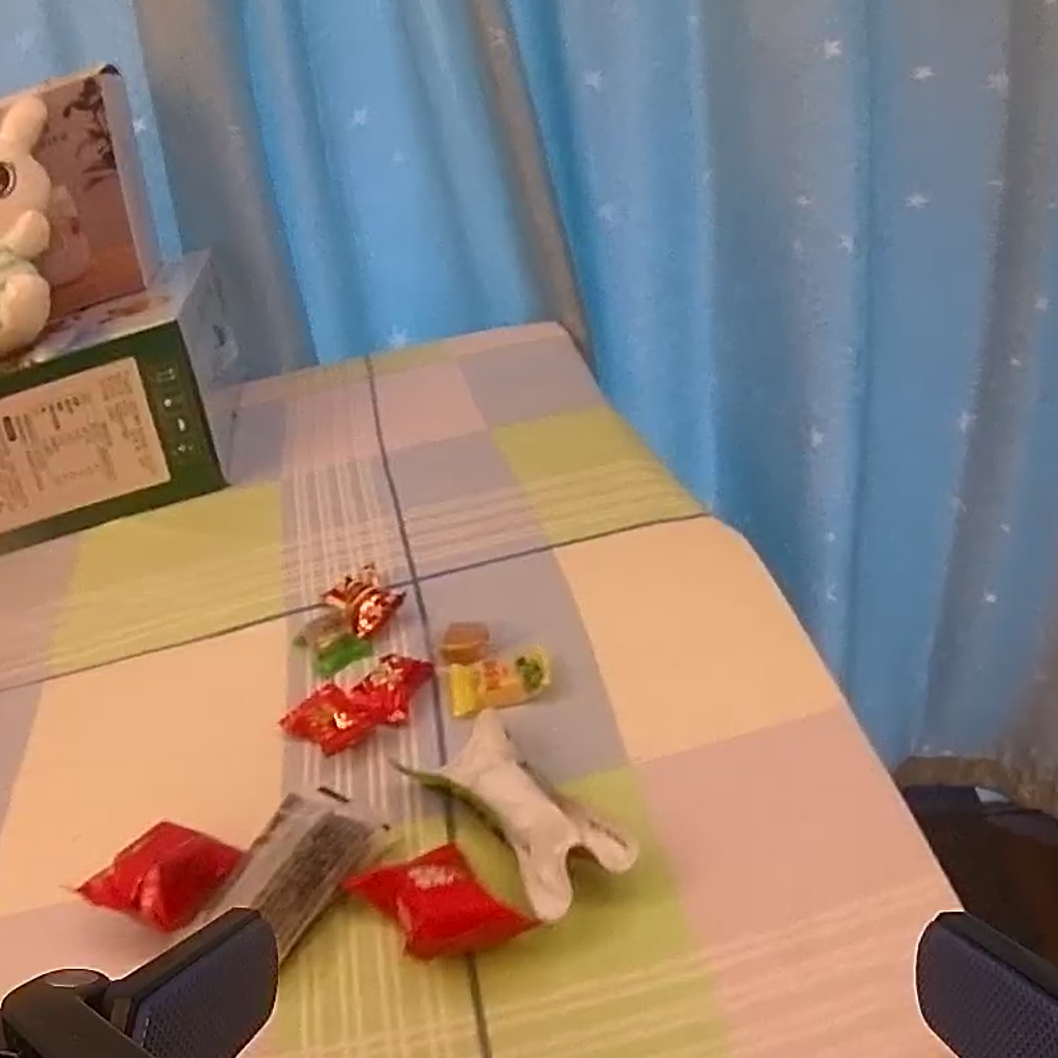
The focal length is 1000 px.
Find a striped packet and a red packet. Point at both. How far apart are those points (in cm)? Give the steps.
Striped packet: at (306, 857), depth ≈ 35.2 cm
Red packet: at (439, 897), depth ≈ 32.4 cm
Gap in the image plane ≈ 5.5 cm
Depth gap = 35.2 − 32.4 = 2.8 cm
Total distance = √(gap in the image plane² + depth gap²) = √(5.5² + 2.8²) = 6.2 cm
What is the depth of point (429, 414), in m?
0.705
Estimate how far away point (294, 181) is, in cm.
80.3
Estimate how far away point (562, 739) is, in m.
0.422
